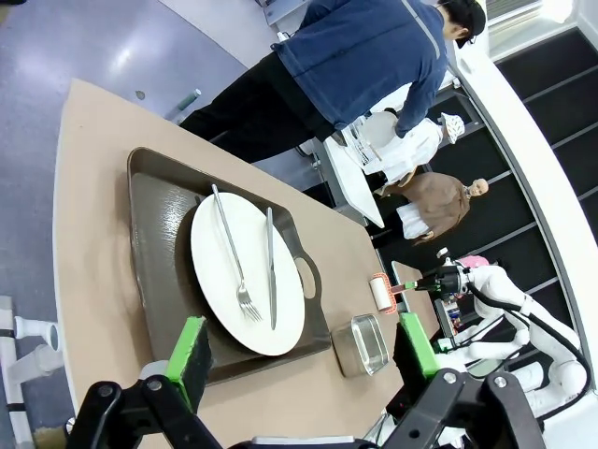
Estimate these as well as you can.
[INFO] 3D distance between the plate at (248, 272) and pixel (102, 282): 9 inches
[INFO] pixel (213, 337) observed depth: 15 inches
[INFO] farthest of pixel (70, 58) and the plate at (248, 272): pixel (70, 58)
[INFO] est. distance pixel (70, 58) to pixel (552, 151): 188 inches
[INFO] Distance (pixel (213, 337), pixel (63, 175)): 10 inches
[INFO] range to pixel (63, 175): 11 inches
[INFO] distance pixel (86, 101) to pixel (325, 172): 45 inches
